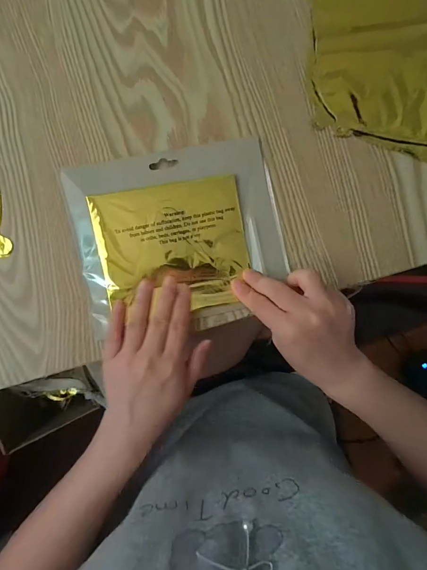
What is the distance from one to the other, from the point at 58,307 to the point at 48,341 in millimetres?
32

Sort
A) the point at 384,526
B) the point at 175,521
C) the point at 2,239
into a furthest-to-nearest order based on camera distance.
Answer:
1. the point at 2,239
2. the point at 175,521
3. the point at 384,526

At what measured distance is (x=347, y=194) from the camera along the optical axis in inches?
12.71

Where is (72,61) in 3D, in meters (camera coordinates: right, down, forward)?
(-0.137, -0.216, 0.307)

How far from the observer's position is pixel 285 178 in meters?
0.318

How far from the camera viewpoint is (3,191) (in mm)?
300

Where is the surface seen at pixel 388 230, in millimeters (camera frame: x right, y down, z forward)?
(179, -56, 324)

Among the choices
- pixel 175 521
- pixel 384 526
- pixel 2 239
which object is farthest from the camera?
pixel 2 239

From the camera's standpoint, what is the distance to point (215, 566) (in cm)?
20.0

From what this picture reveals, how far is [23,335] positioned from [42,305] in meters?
0.033

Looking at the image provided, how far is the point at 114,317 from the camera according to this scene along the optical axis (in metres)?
0.296

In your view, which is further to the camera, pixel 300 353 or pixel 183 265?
pixel 183 265

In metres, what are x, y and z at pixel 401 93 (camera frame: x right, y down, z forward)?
(0.188, -0.191, 0.318)

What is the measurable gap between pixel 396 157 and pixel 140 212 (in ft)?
0.874

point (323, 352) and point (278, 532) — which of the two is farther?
point (323, 352)

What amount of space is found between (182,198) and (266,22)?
201 millimetres

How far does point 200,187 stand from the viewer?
0.308 metres

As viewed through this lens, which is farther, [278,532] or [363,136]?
[363,136]

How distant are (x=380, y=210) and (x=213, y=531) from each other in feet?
1.044

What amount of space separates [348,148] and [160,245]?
0.213m

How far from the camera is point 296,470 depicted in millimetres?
262

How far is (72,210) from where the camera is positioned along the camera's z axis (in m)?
0.298

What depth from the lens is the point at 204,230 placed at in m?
0.305
